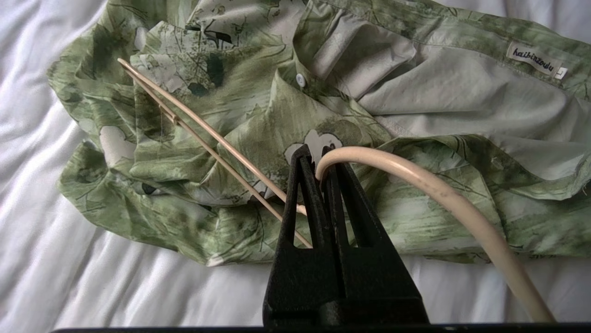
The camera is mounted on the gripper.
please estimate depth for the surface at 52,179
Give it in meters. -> about 0.329 m
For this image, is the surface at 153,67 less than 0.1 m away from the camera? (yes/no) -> no
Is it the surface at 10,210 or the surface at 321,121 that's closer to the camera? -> the surface at 321,121
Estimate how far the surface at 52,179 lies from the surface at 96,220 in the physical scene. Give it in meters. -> about 0.088 m
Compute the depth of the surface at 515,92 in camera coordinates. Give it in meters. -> about 0.260 m
